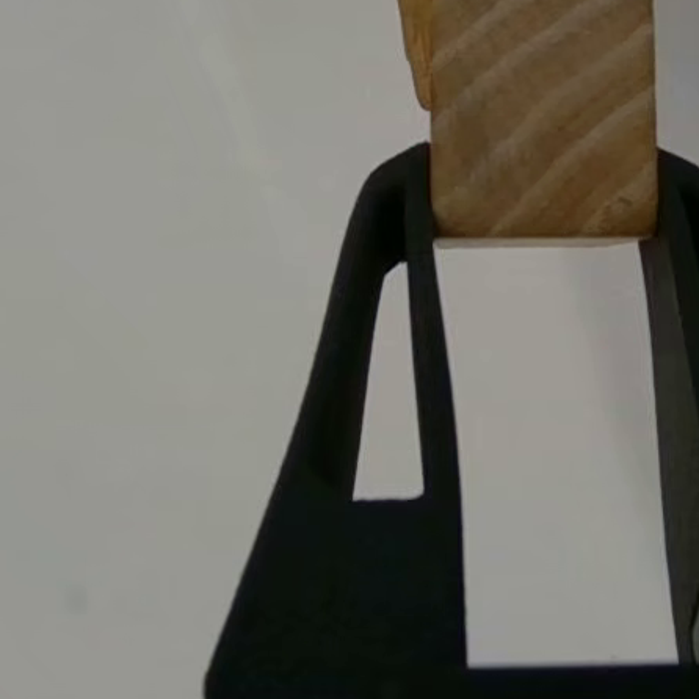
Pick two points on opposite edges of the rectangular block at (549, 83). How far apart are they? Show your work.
Real size ≈ 2.3 cm
Edge pixels: (433, 83), (654, 83)
Apparent size = 654 − 433 = 221 px
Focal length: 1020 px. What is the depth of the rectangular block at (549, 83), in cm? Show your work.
Depth = focal length × real size ÷ apparent size = 1020 × 2.3 ÷ 221 = 10.6 cm
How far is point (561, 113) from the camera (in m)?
0.11
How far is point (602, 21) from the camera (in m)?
0.10
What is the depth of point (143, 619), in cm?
36.9
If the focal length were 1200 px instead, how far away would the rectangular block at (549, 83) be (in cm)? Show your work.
Depth = focal length × real size ÷ apparent size = 1200 × 2.3 ÷ 221 = 12.5 cm
